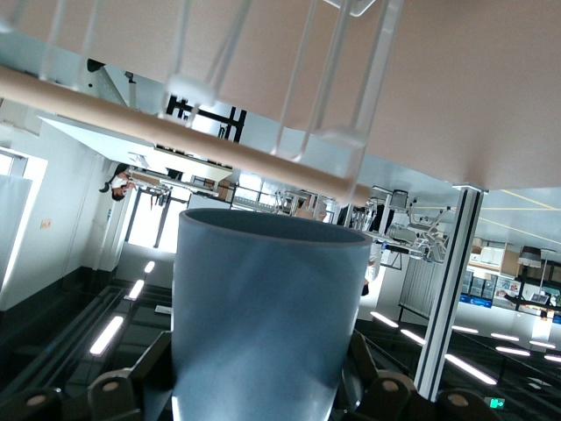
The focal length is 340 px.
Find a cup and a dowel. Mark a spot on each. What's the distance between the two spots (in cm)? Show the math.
Cup: at (263, 316), depth ≈ 11.3 cm
Dowel: at (175, 135), depth ≈ 17.4 cm
Gap in the image plane ≈ 8.9 cm
Depth gap = 17.4 − 11.3 = 6.1 cm
Distance = √(gap in the image plane² + depth gap²) = √(8.9² + 6.1²) = 10.8 cm
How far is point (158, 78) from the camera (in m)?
0.58
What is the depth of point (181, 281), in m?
0.13
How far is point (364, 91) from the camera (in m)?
0.39
